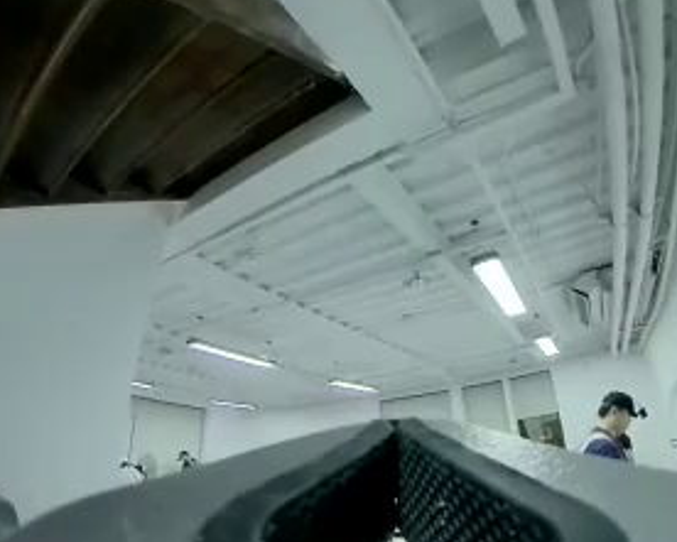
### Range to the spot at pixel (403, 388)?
I'd say 5.63 meters.

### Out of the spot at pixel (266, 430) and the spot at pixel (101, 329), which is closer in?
The spot at pixel (101, 329) is nearer the lens.

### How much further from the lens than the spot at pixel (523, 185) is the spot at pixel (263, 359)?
The spot at pixel (263, 359) sits 2.43 meters further back.

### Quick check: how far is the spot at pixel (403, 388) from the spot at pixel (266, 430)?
Best guess: 2.27 meters.

